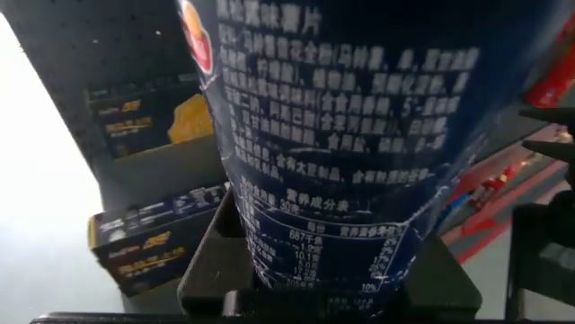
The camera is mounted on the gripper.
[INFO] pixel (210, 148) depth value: 17.8in.
